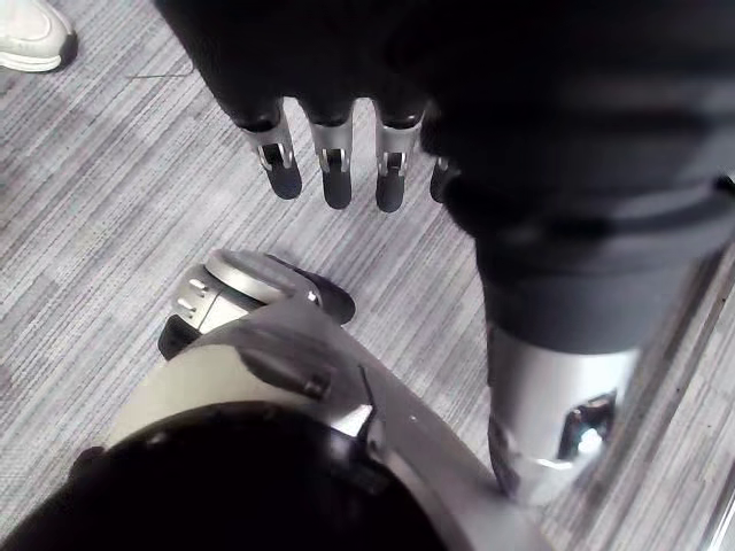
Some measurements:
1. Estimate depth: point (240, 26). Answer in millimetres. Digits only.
73
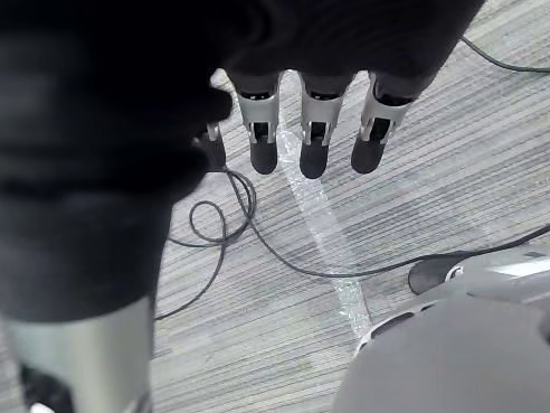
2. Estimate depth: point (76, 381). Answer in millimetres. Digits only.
58
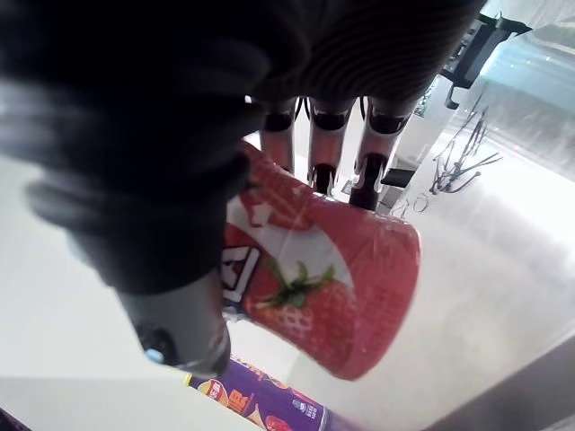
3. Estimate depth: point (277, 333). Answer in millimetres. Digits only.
93
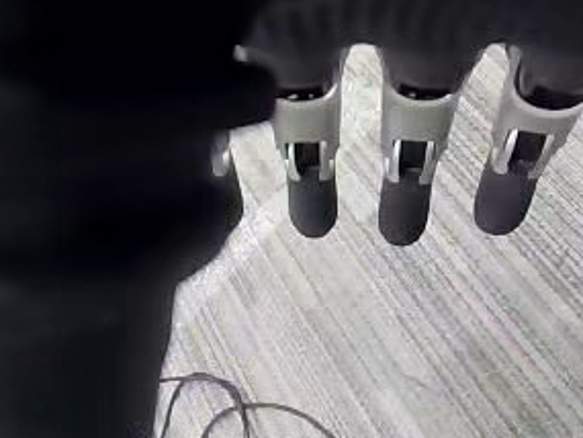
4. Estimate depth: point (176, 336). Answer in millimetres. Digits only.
869
